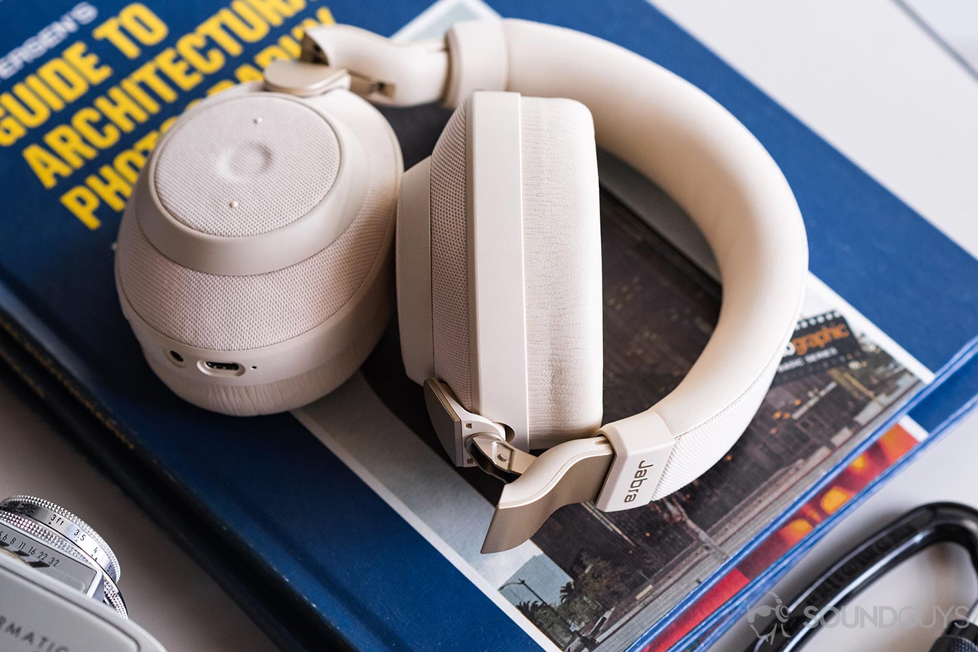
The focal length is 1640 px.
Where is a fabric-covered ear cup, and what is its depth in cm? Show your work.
Position in the image: (542, 261)
Endpoints: (524, 98), (542, 446)
Apparent size = √((542 − 524)² + (446 − 98)²) = 348 px
True size ≈ 8.6 cm
Depth = focal length × true size / apparent size = 1640 × 8.6 / 348 = 40.5 cm
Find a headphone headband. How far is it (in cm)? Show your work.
Position in the image: (684, 173)
Endpoints: (513, 20), (731, 442)
Apparent size = √((731 − 513)² + (442 − 20)²) = 475 px
True size ≈ 13.2 cm
Depth = focal length × true size / apparent size = 1640 × 13.2 / 475 = 45.6 cm
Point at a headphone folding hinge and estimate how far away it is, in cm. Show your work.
Position in the image: (472, 435)
Endpoints: (422, 390), (520, 475)
Apparent size = √((520 − 422)² + (475 − 390)²) = 130 px
True size ≈ 3.2 cm
Depth = focal length × true size / apparent size = 1640 × 3.2 / 130 = 40.4 cm
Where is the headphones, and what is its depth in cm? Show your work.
Position in the image: (464, 252)
Endpoints: (129, 205), (798, 303)
Apparent size = √((798 − 129)² + (303 − 205)²) = 676 px
True size ≈ 17.5 cm
Depth = focal length × true size / apparent size = 1640 × 17.5 / 676 = 42.5 cm
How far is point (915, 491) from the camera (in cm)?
49.1
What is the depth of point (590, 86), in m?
0.471
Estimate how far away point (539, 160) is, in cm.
40.4
